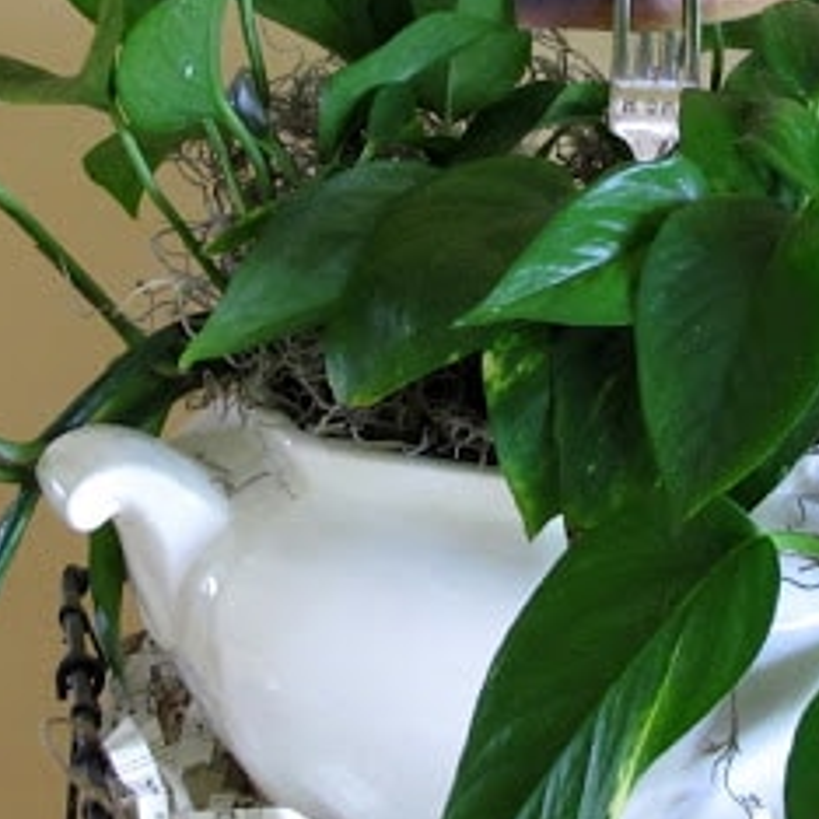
Between the silver fork and the heart-shaped leaf seen at <589, 715>, the one more in the foreground is the heart-shaped leaf.
The white ceramic gravy boat is at a depth of 74.6 centimetres.
